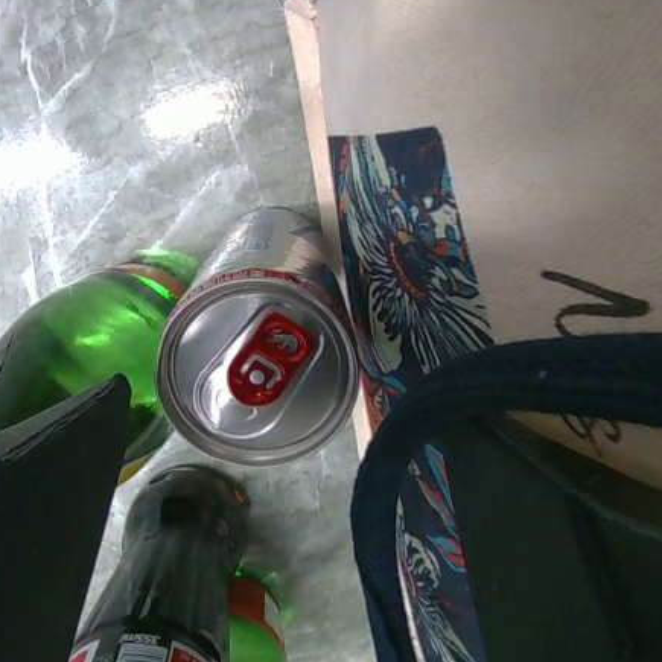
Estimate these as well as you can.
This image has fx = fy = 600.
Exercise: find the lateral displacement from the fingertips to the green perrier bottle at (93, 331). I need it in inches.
left by 2.3
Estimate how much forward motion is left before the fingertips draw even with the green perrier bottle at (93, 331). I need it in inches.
1.1
